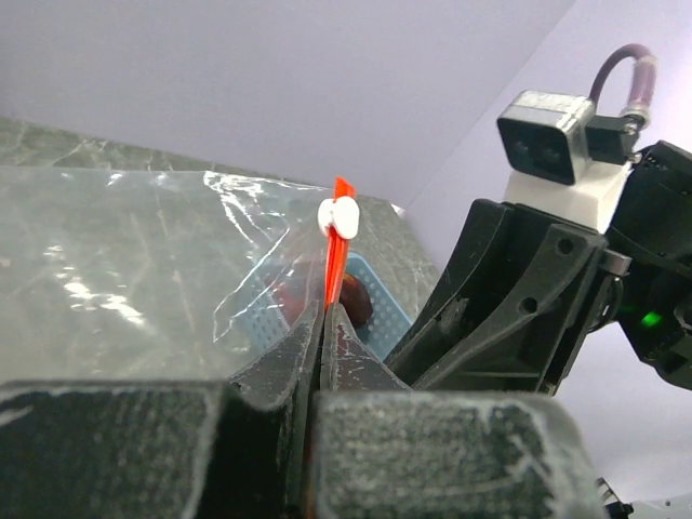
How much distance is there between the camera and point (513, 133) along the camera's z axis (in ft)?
0.716

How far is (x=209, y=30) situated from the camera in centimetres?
60.2

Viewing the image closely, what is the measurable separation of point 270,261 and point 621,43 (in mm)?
736

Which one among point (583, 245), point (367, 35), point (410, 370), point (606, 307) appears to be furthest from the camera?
point (367, 35)

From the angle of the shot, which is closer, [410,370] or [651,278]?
[410,370]

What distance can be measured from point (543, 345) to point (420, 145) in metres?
0.823

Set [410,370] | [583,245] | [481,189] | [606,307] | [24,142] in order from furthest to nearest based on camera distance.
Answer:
[481,189] → [24,142] → [606,307] → [410,370] → [583,245]

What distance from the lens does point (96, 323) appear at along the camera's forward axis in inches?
17.55

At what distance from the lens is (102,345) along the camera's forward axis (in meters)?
0.433

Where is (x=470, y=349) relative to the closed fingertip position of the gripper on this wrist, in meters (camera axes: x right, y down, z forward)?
(0.058, 0.022, 0.049)

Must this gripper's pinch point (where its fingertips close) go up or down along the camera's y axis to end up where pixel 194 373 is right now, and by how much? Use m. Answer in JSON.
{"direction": "down", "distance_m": 0.104}

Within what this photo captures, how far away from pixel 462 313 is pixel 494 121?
2.746 feet

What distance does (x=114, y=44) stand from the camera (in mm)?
568

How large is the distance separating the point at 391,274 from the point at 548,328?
0.638 meters

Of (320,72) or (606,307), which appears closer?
(606,307)

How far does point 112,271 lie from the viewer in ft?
1.644

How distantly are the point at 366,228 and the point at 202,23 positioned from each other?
489 millimetres

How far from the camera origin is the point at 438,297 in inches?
8.75

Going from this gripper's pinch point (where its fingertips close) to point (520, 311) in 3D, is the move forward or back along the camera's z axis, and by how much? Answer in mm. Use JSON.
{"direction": "forward", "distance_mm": 48}

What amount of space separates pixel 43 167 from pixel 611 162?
64.1 centimetres

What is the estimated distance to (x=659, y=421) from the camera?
26.89 inches

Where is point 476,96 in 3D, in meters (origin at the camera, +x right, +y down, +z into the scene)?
(0.285, -0.359, 0.912)

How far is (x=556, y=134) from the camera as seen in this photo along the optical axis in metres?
0.196

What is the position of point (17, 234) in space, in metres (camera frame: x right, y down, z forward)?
(-0.366, -0.032, 0.469)

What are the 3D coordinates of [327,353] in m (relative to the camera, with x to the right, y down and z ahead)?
(-0.004, 0.022, 0.103)

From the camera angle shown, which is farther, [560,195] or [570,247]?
[560,195]

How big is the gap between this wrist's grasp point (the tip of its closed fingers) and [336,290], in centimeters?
1.0
